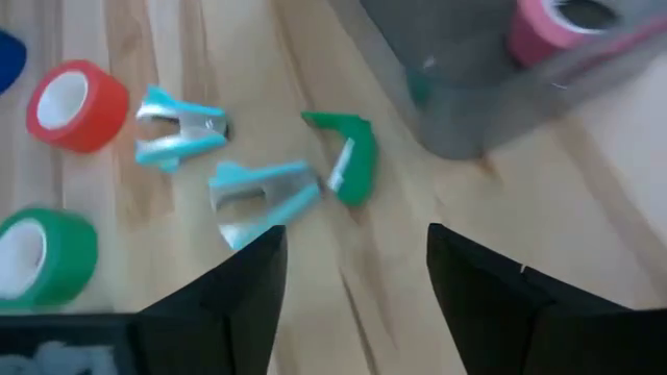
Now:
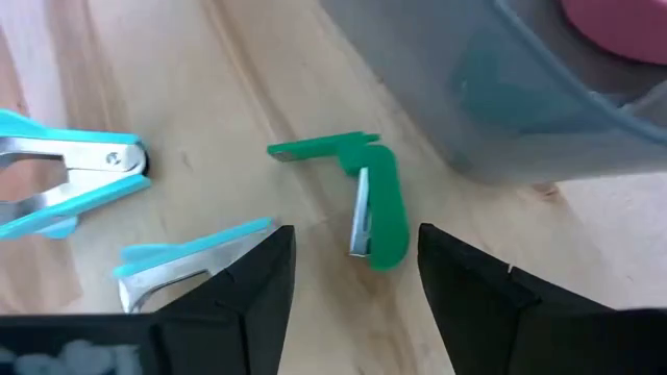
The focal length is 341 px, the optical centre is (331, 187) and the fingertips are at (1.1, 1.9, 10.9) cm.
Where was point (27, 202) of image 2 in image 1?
[156, 142]
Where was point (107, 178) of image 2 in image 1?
[202, 135]
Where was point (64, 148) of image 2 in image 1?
[180, 115]
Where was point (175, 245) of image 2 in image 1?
[246, 171]
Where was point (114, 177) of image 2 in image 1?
[206, 135]
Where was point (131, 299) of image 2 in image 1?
[215, 202]
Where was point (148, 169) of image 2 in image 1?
[228, 132]
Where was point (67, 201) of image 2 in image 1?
[177, 145]
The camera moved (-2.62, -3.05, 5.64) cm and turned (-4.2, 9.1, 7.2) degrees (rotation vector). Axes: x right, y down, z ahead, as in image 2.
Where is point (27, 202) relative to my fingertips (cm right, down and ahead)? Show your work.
Match in image 1: (156, 142)
Lens distortion: small
Without the rotation = (156, 142) rotated by (4.2, -9.1, -7.2) degrees = (72, 139)
Parallax in y = 139 - 202 = -63 px
Pixels from centre = 139 - 187 = -48 px
Depth = (focal length · move down - pixels from centre · move ahead) / parallax = (341 · (-3.05) - (-48) · 5.64) / (-63) = (-1040.05 - (-270.72)) / (-63) = -769.33 / (-63) = 12.2 cm
Right of the camera = (x - centre x) · depth / focal length = (27 - 331) · 12.2 / 341 = -10.9 cm
Down from the camera = (y - centre y) · depth / focal length = (202 - 187) · 12.2 / 341 = 0.5 cm
Offset = (right, down, depth) - fingertips = (-10.9, 0.5, 12.2) - (1.1, 1.9, 10.9) = (-12.0, -1.4, 1.3) cm
Would closing now pinch that exact spot? no
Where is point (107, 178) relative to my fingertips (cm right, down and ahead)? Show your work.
Match in image 1: (202, 135)
Lens distortion: small
Without the rotation = (202, 135) rotated by (4.2, -9.1, -7.2) degrees = (126, 126)
Parallax in y = 126 - 178 = -52 px
Pixels from centre = 126 - 187 = -61 px
Depth = (focal length · move down - pixels from centre · move ahead) / parallax = (341 · (-3.05) - (-61) · 5.64) / (-52) = (-1040.05 - (-344.04)) / (-52) = -696.01 / (-52) = 13.4 cm
Right of the camera = (x - centre x) · depth / focal length = (107 - 331) · 13.4 / 341 = -8.8 cm
Down from the camera = (y - centre y) · depth / focal length = (178 - 187) · 13.4 / 341 = -0.4 cm
Offset = (right, down, depth) - fingertips = (-8.8, -0.4, 13.4) - (1.1, 1.9, 10.9) = (-9.9, -2.3, 2.5) cm
Would closing now pinch that exact spot? no
